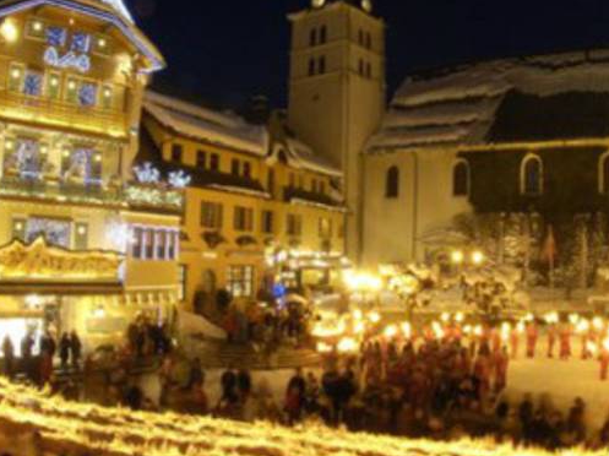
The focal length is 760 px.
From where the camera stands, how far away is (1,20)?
27210mm

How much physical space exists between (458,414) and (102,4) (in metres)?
20.4

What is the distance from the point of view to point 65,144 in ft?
94.3

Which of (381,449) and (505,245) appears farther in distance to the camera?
(505,245)

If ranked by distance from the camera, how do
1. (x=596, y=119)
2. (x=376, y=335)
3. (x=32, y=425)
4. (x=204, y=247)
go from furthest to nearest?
(x=596, y=119)
(x=204, y=247)
(x=376, y=335)
(x=32, y=425)

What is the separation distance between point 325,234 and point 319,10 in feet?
52.9

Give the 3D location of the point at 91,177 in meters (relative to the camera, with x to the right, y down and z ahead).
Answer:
(-8.00, -1.88, 29.50)

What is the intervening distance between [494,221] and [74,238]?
26.3 meters

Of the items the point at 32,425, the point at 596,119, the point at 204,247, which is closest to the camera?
the point at 32,425

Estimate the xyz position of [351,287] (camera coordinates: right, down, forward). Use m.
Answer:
(2.48, 3.16, 39.93)

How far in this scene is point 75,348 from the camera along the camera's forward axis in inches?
921

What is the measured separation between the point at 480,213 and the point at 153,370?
1077 inches

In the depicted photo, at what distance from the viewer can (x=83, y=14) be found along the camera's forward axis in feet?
95.7

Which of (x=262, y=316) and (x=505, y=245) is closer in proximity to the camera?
(x=262, y=316)

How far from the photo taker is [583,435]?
52.8ft

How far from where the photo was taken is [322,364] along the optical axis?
25.9 metres

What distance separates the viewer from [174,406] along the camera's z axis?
16931 mm

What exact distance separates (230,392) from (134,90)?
55.7 feet

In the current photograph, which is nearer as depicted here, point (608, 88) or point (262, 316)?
point (262, 316)

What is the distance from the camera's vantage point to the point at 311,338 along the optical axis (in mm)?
28950

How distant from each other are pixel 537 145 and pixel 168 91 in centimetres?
2154

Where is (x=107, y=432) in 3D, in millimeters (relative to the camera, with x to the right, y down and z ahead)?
(-3770, 3922, 14623)

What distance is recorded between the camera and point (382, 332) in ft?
95.6
